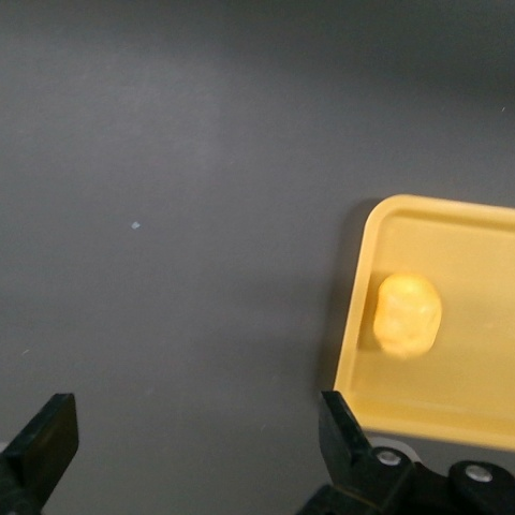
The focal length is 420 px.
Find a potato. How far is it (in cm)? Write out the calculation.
Location: (409, 315)
Edges: (400, 358), (414, 275)
Apparent span = √((414 - 400)² + (358 - 275)²) = 84 px
Real span ≈ 8.8 cm
Distance = focal length · real span / apparent span = 420 · 8.8 / 84 = 44.0 cm
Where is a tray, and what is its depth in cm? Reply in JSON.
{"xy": [501, 354], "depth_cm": 47.5}
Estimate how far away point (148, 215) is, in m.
0.47
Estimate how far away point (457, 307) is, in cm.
46.8
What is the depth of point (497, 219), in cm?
42.6
